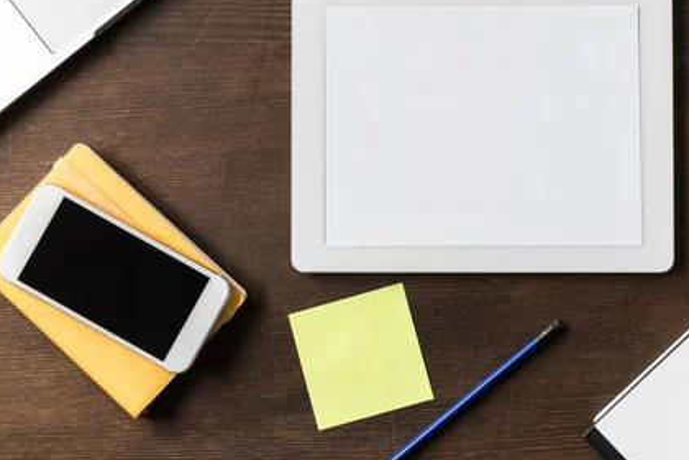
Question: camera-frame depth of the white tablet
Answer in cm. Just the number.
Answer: 90.9

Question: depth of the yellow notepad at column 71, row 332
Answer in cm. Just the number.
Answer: 90.9

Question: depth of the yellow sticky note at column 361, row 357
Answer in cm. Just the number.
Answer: 91.4

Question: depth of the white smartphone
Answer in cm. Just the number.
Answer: 90.3

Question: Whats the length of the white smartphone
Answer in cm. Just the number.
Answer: 13.9

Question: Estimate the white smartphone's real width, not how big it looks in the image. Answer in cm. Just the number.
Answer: 6.5

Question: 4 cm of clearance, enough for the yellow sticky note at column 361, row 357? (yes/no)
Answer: No

